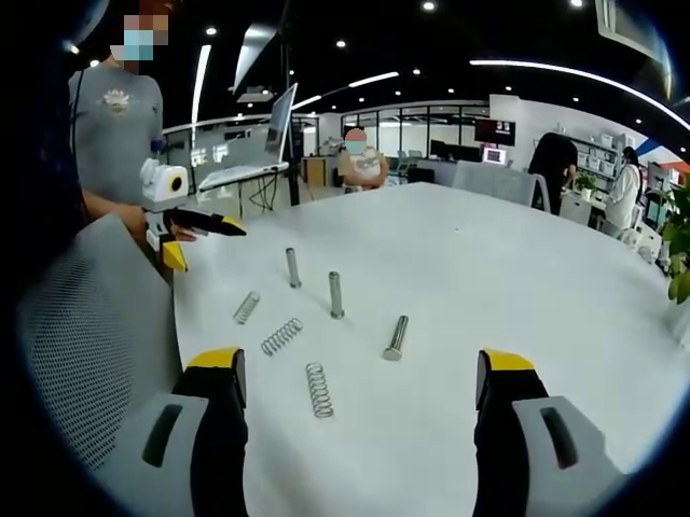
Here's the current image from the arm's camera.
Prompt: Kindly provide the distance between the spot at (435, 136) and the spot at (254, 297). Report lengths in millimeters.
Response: 6309mm

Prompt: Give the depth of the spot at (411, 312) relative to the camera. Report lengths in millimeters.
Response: 267mm

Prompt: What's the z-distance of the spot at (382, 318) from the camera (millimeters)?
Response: 261mm

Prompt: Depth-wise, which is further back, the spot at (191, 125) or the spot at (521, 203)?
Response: the spot at (191, 125)

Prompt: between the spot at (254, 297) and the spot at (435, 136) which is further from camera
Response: the spot at (435, 136)

